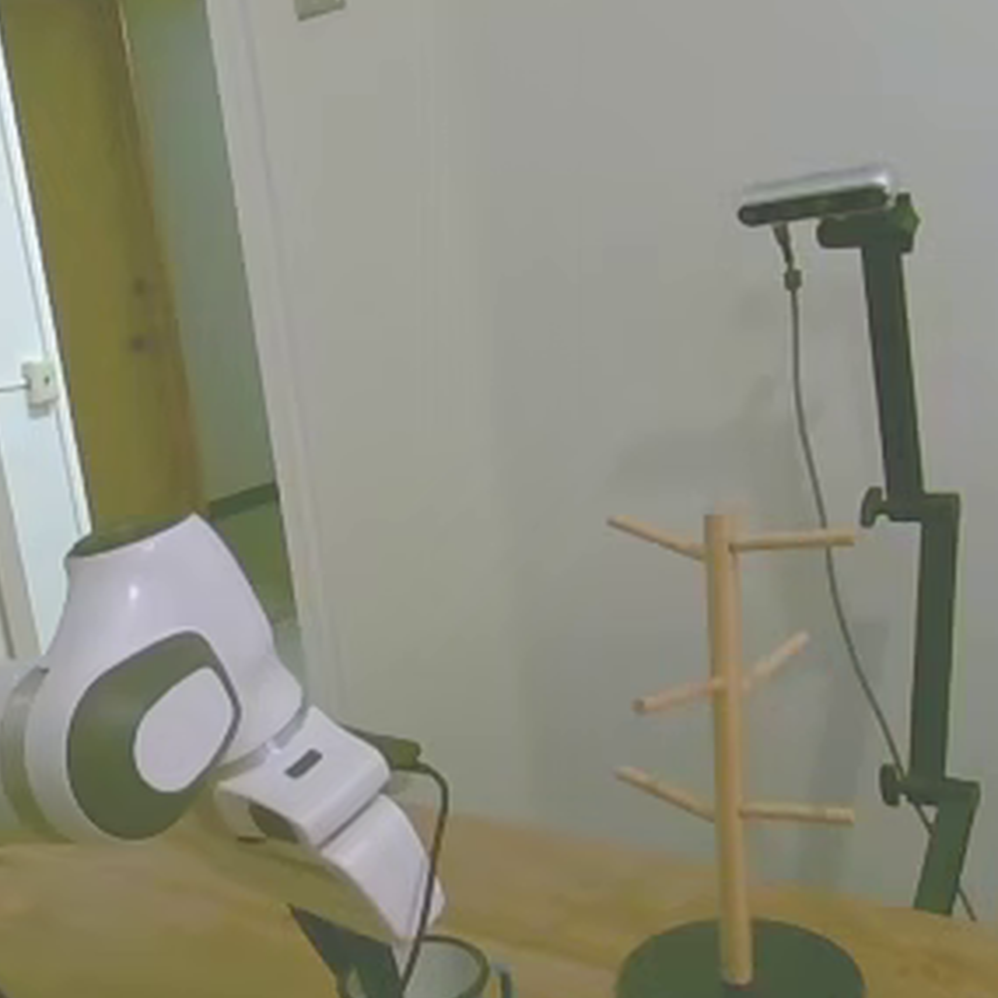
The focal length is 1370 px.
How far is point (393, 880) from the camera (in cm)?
72.1
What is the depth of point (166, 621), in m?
0.682
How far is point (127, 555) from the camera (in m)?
0.682
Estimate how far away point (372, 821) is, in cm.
72.2
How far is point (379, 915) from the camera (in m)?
0.720
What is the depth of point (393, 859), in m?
0.722
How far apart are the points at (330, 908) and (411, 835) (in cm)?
7.7
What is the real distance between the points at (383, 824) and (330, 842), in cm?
3.0
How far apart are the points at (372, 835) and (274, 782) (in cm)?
5.9
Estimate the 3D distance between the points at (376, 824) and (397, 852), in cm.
1.9
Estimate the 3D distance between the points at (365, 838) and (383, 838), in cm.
1.0
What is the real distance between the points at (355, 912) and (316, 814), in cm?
7.8
